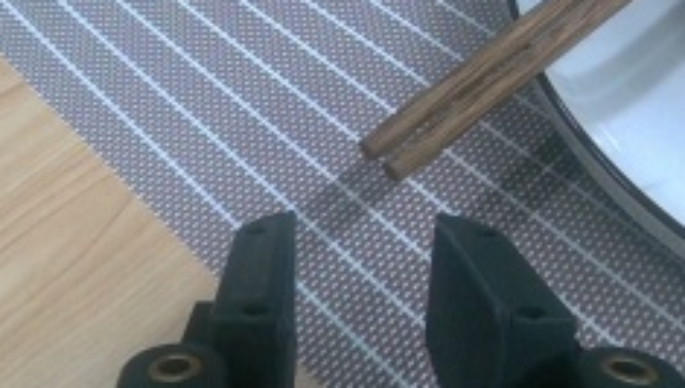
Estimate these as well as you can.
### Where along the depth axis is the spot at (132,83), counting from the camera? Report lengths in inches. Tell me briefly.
Looks like 7.1 inches.

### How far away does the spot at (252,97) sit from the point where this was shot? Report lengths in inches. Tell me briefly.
Estimated at 6.9 inches.

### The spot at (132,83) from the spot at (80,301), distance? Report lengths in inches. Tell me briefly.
About 2.6 inches.

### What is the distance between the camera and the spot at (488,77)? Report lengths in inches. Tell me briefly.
5.1 inches from the camera.

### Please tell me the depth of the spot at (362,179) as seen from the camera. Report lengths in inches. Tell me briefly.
Somewhere near 6.3 inches.

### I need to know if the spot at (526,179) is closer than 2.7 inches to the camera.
Nope.

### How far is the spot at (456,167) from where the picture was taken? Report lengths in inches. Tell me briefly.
About 6.3 inches from the camera.

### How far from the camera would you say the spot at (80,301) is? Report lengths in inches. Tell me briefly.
Somewhere near 5.7 inches.

